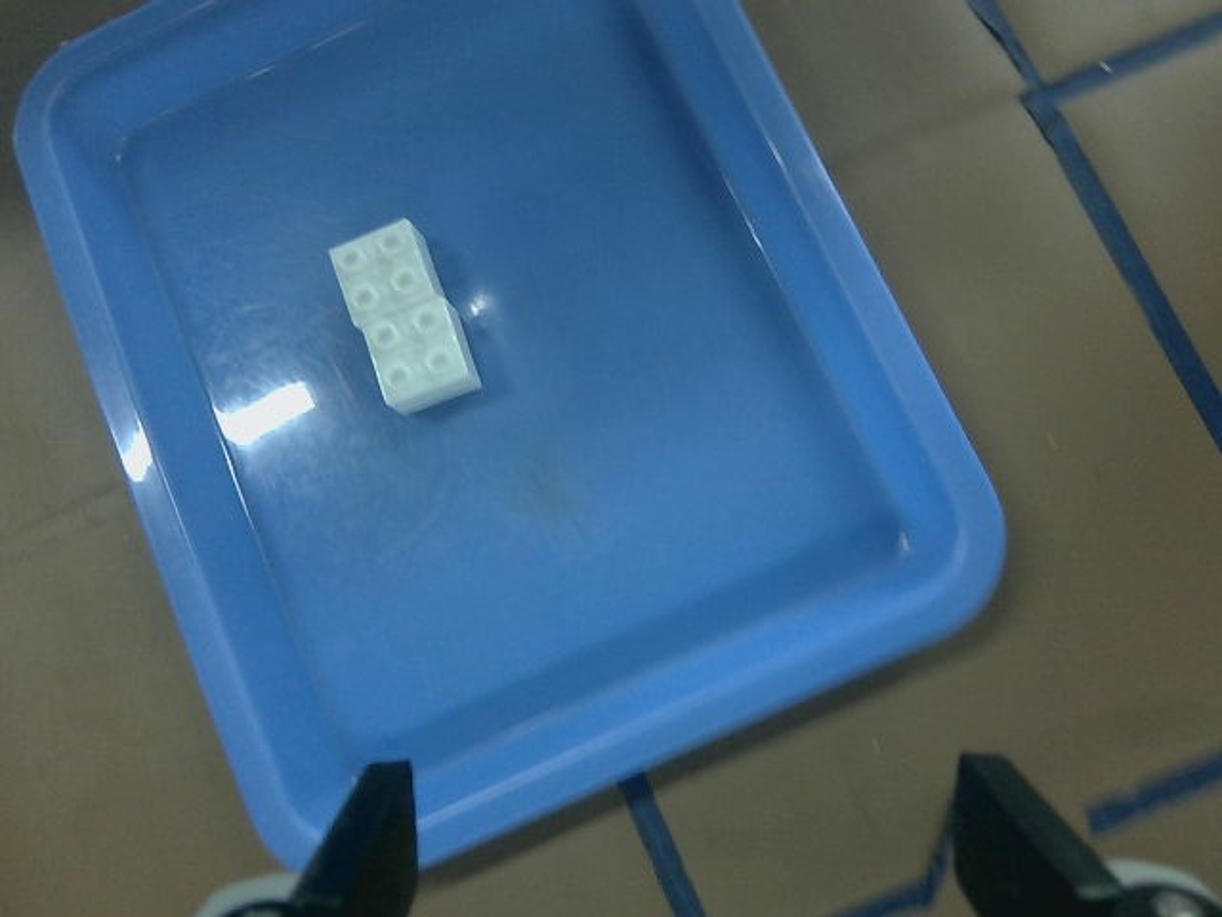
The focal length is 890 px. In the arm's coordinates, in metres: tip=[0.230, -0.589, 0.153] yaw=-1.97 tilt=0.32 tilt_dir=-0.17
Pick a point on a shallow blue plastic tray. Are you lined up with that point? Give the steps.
Shallow blue plastic tray: pixel (707, 501)
Going straight down, the gripper lands at: (684, 715)
Offset right in the image: about 0.011 m
Offset up in the image: about 0.073 m
Image right, in the arm's axes = (cos(yaw), sin(yaw)) = (cos(-1.97), sin(-1.97)) = (-0.389, -0.921)
Image up, in the arm's axes = (-sin(yaw), cos(yaw)) = (0.921, -0.389)
Move = offset right * image right + offset up * image up = 0.011 * (-0.389, -0.921) + 0.073 * (0.921, -0.389) = (0.063, -0.039) m
New position = tip + move = (0.230, -0.589) + (0.063, -0.039) = (0.293, -0.628) m
Distance to move = sqrt(0.063^2 + (-0.039)^2) = 0.074 m
Lined up (within 0.02 m)? 0.074 >= 0.02, so no
